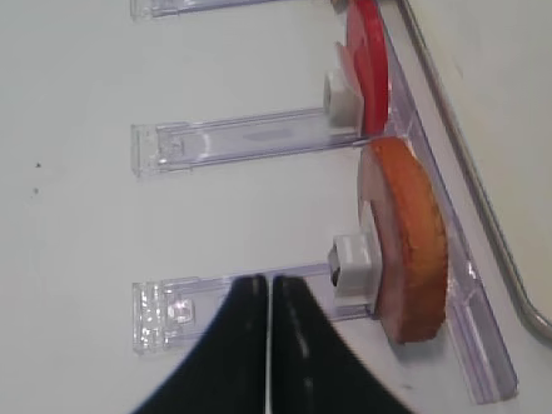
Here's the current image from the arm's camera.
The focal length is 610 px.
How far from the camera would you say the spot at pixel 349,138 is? 39.5 centimeters from the camera.
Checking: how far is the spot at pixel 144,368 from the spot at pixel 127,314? roughly 3.3 centimeters
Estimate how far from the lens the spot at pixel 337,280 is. The spot at pixel 337,280 sits about 31.1 centimeters away.
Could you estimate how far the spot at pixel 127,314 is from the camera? I'd estimate 35.2 centimeters.
